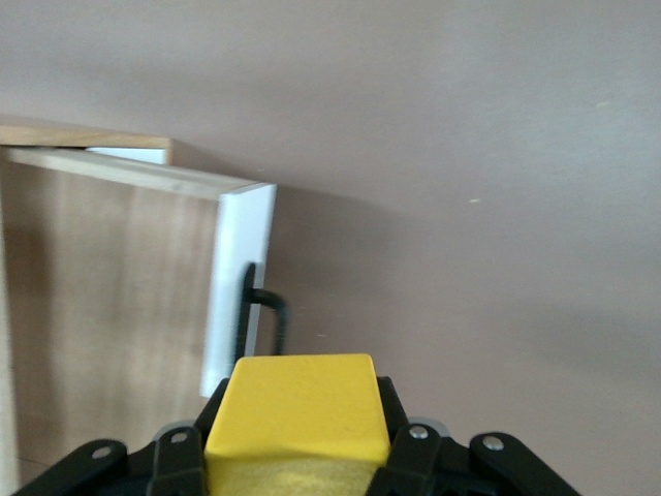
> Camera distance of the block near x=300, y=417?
~11.4 cm
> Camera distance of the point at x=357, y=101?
~38.7 cm
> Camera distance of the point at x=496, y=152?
~37.5 cm
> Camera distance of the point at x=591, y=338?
~39.7 cm
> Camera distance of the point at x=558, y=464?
~43.0 cm
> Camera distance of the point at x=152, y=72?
~41.5 cm
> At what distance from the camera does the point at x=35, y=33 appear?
~42.8 cm
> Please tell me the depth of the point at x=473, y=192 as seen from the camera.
~38.6 cm
